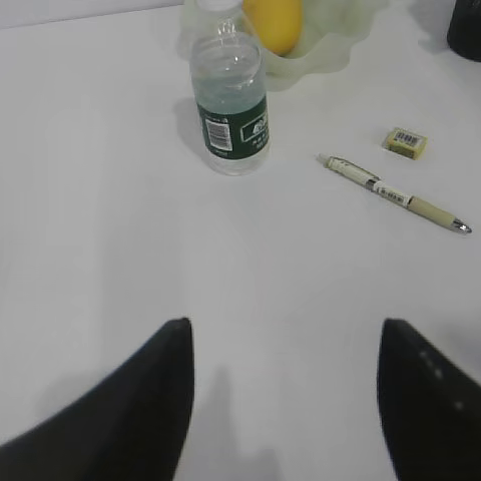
the pen at (337, 164) fingertip range = 0.348 meters
the yellow eraser at (401, 140) lateral displacement = Right by 0.113 meters
fingertips to the yellow eraser at (401, 140) along approach axis = 0.355 meters
lateral correction for the bottle = Left by 0.040 meters
